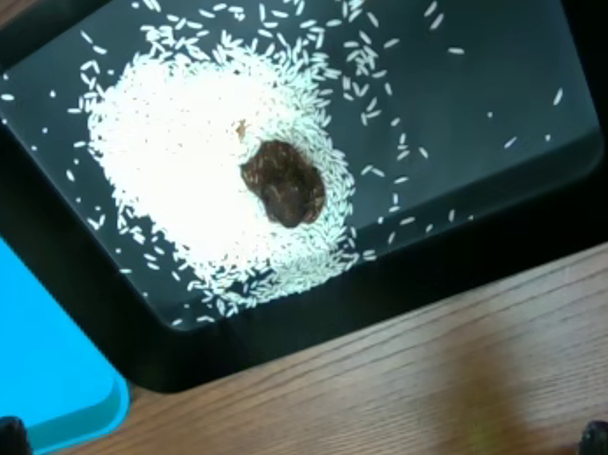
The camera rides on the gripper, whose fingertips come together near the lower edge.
right shift needed to reach the black tray at (575,189)? (Y/N)
Y

How far does the hand need to go straight ahead to be even with the black tray at (575,189)? Tell me briefly.
Approximately 17.4 cm.

